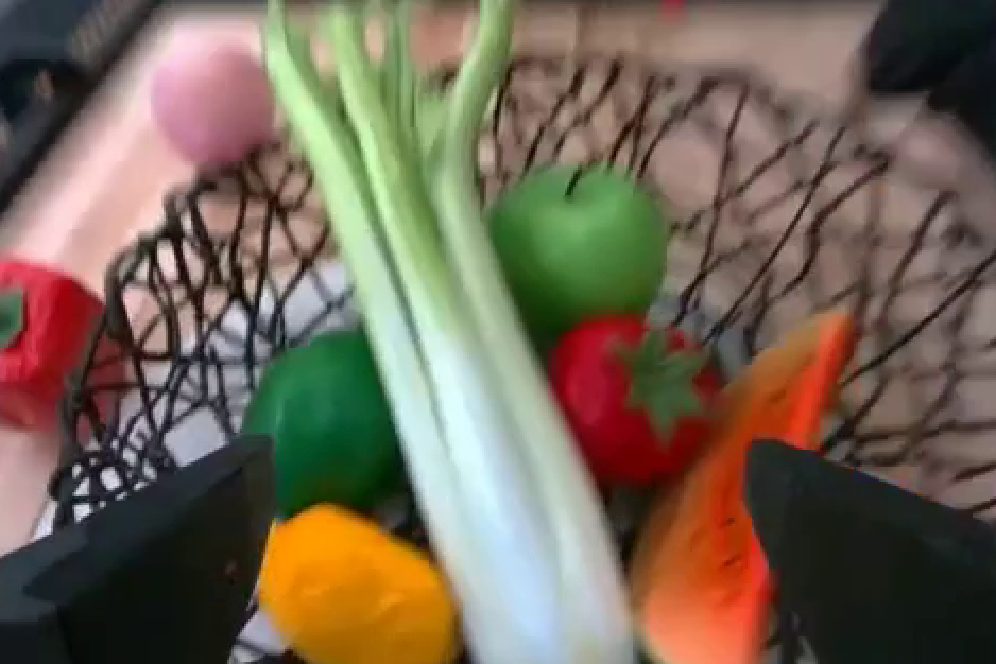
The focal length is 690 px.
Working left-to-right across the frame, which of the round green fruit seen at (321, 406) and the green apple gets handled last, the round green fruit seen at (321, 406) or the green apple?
the green apple
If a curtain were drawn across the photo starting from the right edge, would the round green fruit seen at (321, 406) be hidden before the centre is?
no
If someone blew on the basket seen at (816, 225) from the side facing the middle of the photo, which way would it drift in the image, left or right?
right
